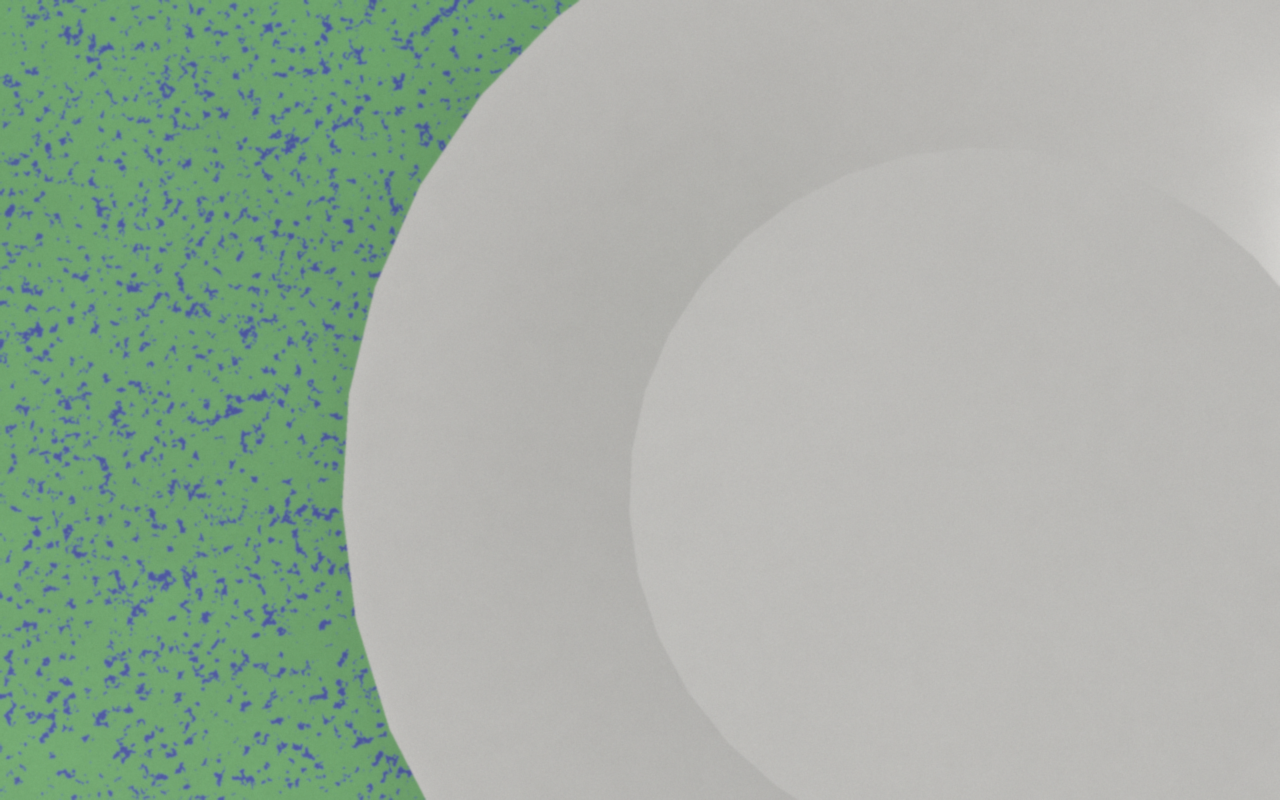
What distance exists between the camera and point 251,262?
53.3cm

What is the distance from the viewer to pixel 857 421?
52.4 cm

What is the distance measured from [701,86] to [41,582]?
0.117m

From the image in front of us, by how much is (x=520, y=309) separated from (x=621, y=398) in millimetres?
19

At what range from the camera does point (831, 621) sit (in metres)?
0.516

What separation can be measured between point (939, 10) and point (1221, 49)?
4.1cm

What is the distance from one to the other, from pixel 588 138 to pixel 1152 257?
8.3 cm

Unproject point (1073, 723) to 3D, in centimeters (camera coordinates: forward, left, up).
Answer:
(51.3, -6.0, -4.5)

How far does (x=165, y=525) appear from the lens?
52.3 cm

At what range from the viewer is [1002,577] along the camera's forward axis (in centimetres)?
51.8

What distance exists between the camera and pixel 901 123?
53.3 cm

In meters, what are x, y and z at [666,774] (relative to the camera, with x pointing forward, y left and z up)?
(0.506, -0.004, -0.051)

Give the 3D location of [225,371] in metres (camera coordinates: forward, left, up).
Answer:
(0.529, 0.059, 0.004)

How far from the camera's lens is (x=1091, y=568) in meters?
0.518

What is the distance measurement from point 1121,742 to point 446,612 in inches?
3.76

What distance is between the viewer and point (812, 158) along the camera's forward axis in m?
0.532

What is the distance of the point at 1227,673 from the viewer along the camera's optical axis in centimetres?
51.5
